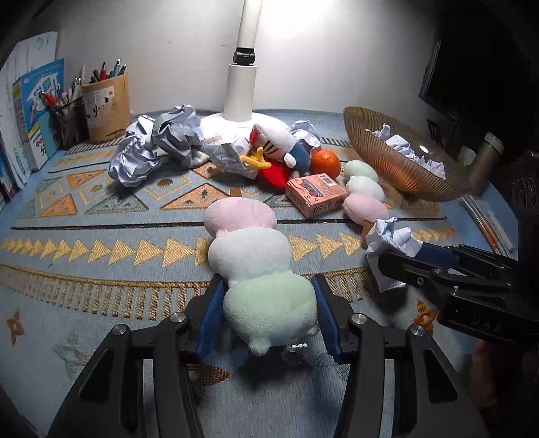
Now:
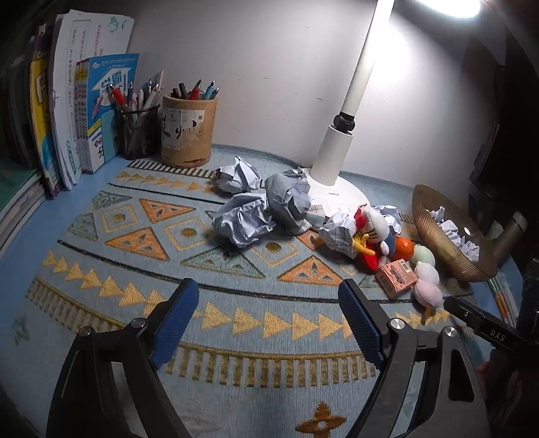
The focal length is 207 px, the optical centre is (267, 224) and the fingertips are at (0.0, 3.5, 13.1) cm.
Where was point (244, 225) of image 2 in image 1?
[127, 165]
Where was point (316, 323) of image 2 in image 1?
[192, 248]
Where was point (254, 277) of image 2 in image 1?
[139, 210]
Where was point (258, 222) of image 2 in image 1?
[143, 160]
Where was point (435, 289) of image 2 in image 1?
[374, 203]
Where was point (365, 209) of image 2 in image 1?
[255, 123]
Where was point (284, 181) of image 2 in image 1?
[163, 117]
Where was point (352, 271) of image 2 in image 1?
[254, 192]
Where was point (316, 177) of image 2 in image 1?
[227, 117]
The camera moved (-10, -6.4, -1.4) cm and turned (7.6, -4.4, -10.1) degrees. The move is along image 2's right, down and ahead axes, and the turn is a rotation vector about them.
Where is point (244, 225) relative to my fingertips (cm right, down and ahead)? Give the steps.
Match in image 1: (127, 165)
Lens distortion: too large to triangulate
Depth by eye ≈ 20.9 cm
Right of the camera = (x − centre x) × depth / focal length = (244 − 267) × 20.9 / 207 = -2.3 cm
Down from the camera = (y − centre y) × depth / focal length = (225 − 224) × 20.9 / 207 = 0.1 cm
From the fingertips = (right, down, depth) − fingertips = (-2.3, 0.1, 20.9) − (0.0, 3.5, 13.1) = (-2.3, -3.4, 7.8) cm
Would closing now pinch that exact spot? no
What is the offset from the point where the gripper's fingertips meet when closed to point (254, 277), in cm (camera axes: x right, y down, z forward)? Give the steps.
Match in image 1: (139, 210)
Lens distortion: too large to triangulate
Depth by eye ≈ 20.5 cm
Right of the camera = (x − centre x) × depth / focal length = (254 − 267) × 20.5 / 207 = -1.3 cm
Down from the camera = (y − centre y) × depth / focal length = (277 − 224) × 20.5 / 207 = 5.2 cm
From the fingertips = (right, down, depth) − fingertips = (-1.3, 5.2, 20.5) − (0.0, 3.5, 13.1) = (-1.3, 1.7, 7.4) cm
Would closing now pinch that exact spot? no
